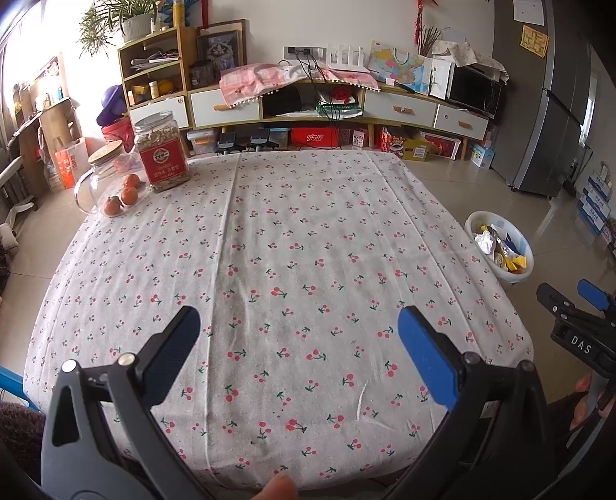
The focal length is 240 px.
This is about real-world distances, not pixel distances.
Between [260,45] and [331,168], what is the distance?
1.179m

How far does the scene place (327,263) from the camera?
30.1 cm

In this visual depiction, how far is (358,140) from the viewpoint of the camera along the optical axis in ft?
4.318

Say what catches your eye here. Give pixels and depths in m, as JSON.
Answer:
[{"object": "cork lid", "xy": [105, 152], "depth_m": 0.317}, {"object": "red label", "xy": [162, 152], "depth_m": 0.373}, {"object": "cherry-print tablecloth", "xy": [293, 239], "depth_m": 0.333}]

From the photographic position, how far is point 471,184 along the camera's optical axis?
111.8cm

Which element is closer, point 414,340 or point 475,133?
point 414,340

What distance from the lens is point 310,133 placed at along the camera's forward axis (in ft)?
4.106

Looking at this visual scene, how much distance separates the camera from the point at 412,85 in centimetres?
111.6

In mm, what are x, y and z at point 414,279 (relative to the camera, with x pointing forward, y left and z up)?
(281, -152, -49)

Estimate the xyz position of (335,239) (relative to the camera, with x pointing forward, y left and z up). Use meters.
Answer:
(0.333, -0.052, 0.004)

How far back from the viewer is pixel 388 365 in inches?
8.03

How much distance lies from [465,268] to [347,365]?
0.779 feet

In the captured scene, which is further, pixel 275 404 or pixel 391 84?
pixel 391 84

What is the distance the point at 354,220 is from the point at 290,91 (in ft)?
3.632

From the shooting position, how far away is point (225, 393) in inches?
7.18

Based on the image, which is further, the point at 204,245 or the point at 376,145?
the point at 376,145

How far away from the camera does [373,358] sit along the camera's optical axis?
21.1cm

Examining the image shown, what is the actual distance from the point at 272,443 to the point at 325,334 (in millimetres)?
126
